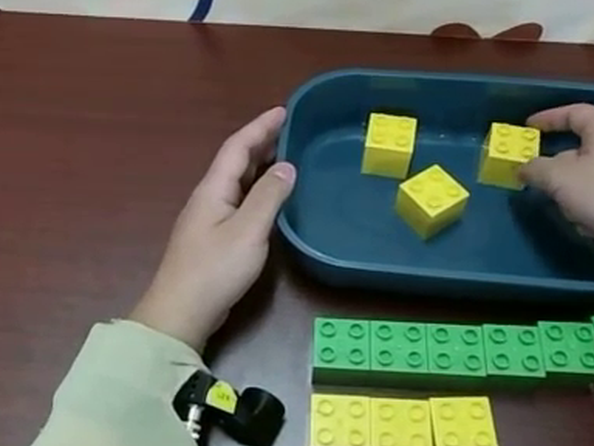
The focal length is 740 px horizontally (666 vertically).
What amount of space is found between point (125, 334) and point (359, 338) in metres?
0.130

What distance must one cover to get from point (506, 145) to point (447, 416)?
201 millimetres

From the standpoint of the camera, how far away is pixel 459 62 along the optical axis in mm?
597

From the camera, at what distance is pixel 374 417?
407 millimetres

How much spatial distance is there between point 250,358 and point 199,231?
10.0 centimetres

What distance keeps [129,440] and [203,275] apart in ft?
0.326

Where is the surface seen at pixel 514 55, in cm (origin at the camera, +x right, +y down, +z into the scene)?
(17.8, -15.3, 60.6)

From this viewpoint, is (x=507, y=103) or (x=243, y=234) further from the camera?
(x=507, y=103)

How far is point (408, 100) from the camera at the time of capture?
53.3 centimetres

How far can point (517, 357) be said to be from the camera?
0.425 m

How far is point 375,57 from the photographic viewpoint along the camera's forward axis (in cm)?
60.6

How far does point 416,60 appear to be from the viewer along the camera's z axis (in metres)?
0.596

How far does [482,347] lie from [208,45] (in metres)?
0.355

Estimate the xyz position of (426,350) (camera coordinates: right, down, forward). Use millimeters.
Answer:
(72, 78, 427)

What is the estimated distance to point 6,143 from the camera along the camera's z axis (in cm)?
53.9

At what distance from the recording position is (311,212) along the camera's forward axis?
19.87 inches

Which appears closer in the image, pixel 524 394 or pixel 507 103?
pixel 524 394

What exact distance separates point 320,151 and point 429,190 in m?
0.086

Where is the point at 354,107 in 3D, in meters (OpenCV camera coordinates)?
(0.041, -0.092, 0.528)

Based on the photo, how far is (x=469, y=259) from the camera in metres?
0.493
